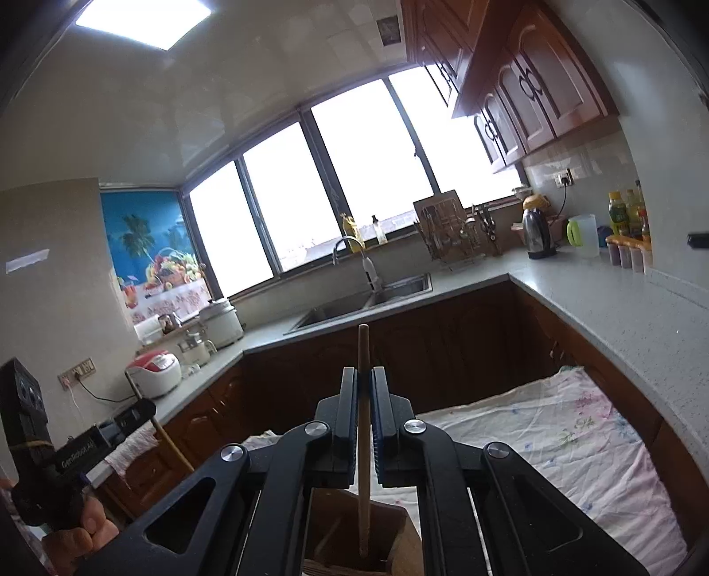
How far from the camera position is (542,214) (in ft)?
3.064

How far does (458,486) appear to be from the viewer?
0.166 ft

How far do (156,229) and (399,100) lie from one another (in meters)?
2.088

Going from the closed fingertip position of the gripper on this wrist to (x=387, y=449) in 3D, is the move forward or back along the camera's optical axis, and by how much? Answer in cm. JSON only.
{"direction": "back", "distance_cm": 5.8}

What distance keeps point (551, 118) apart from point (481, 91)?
59.2 centimetres

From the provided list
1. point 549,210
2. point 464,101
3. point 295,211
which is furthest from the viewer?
point 295,211

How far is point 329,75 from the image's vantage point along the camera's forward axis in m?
1.362

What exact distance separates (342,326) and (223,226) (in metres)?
1.547

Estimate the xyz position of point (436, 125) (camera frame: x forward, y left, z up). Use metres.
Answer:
(1.533, -0.527, 1.223)

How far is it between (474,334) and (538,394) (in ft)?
2.505

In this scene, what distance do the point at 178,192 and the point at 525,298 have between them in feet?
8.934

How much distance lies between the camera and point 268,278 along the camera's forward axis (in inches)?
82.34

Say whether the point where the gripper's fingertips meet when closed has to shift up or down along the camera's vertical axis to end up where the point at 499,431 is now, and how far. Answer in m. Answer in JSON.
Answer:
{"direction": "down", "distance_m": 0.182}

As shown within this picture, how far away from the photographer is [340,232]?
74.23 inches

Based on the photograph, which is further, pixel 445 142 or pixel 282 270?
pixel 282 270

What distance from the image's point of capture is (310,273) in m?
1.864

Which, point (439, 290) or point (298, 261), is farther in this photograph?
point (298, 261)

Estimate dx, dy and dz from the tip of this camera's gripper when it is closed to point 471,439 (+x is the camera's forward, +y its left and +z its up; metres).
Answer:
(0.271, -0.190, -0.197)

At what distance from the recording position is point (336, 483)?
6.6 cm

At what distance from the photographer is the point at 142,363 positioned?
3.395ft

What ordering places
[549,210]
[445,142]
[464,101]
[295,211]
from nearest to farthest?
[464,101] < [549,210] < [445,142] < [295,211]

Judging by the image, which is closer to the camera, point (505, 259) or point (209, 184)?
point (505, 259)

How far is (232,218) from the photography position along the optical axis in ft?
6.631

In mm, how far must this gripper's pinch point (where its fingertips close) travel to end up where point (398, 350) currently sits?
1147

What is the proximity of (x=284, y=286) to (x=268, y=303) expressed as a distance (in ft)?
0.681

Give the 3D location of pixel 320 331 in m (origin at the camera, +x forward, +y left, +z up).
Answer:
(1.291, 0.188, -0.133)

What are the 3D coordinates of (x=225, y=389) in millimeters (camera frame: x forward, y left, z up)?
(1229, 687, -440)
